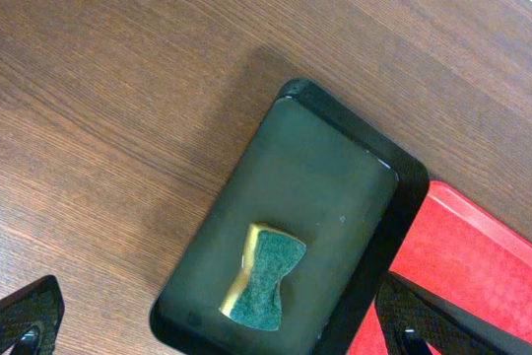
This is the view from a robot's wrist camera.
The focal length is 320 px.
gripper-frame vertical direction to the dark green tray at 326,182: down
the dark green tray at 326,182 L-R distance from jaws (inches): 4 right
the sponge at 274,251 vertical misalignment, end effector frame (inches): 5 down
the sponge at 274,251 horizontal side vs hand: right
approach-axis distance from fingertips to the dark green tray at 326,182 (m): 0.24
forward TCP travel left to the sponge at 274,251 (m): 0.17
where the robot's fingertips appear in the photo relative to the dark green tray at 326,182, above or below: below
